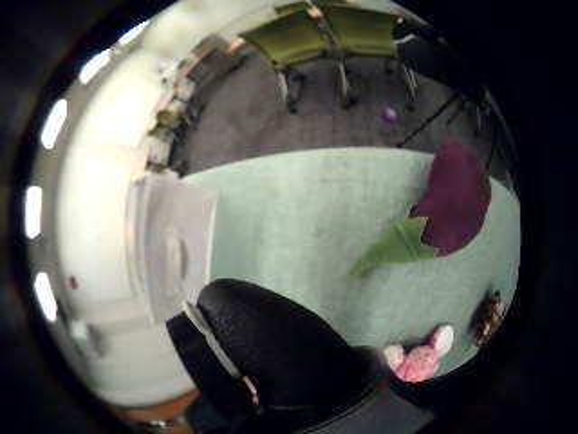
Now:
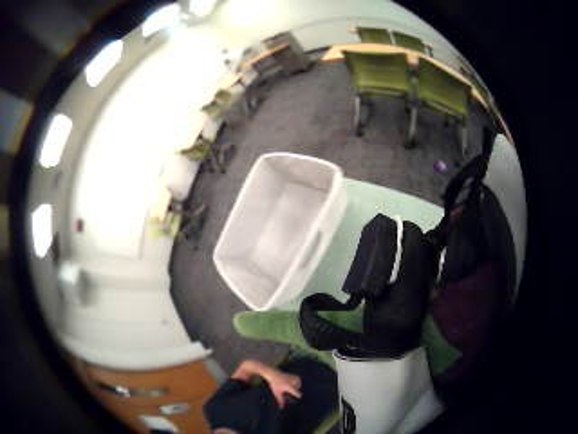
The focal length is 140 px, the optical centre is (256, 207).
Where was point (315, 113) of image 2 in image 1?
[249, 104]
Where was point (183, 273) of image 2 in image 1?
hidden
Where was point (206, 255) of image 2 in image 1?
hidden
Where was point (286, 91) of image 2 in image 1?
[222, 92]
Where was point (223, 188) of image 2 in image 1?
hidden
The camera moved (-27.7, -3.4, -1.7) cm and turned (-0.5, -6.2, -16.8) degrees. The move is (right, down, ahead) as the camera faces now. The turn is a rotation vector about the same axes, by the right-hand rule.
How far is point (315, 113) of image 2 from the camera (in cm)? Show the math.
Same point in image 1: (249, 104)
Lens distortion: too large to triangulate
Estimated depth ≈ 139.9 cm
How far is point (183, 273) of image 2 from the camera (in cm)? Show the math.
Same point in image 1: hidden, so can't triangulate
Estimated depth ≈ 215.6 cm
